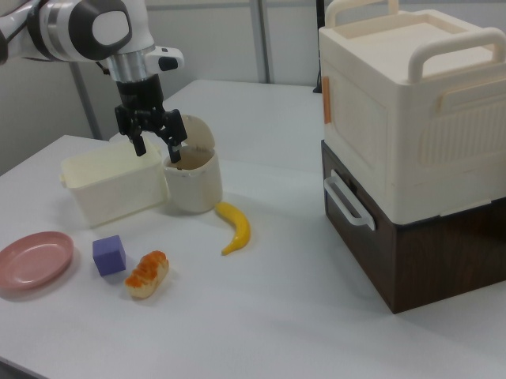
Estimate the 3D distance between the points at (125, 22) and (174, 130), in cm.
20.0
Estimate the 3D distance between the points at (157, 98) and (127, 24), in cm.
14.7
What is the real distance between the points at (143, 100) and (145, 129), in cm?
7.3
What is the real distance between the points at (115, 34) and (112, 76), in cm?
11.0
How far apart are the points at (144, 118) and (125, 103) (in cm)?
4.7
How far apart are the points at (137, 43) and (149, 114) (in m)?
0.13
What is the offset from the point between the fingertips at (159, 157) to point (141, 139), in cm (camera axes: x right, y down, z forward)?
-3.8, -3.7, 1.1
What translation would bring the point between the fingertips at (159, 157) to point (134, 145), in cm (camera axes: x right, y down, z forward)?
-4.9, -2.4, 0.4
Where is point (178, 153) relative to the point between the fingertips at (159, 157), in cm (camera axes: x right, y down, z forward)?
4.3, -0.5, -3.9
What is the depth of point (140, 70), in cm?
81.4
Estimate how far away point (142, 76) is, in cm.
81.9
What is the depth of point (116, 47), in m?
0.75
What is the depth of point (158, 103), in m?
0.86
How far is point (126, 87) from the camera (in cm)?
83.2
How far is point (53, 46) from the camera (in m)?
0.72
